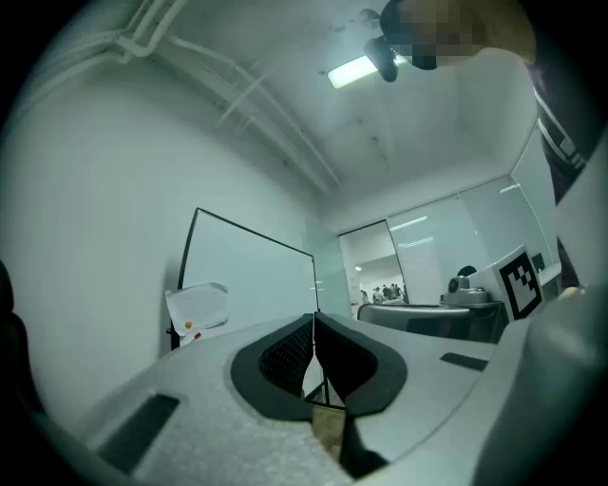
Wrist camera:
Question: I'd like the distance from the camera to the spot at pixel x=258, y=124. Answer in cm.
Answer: 160.6 centimetres

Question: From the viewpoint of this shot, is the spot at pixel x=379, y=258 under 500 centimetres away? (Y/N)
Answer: Y

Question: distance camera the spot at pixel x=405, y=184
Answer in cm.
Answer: 222.2 centimetres

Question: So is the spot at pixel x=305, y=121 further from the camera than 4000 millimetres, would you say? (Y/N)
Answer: N

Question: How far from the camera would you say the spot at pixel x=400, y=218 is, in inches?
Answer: 83.9 inches

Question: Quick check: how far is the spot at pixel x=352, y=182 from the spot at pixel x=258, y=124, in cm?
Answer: 209.6 centimetres

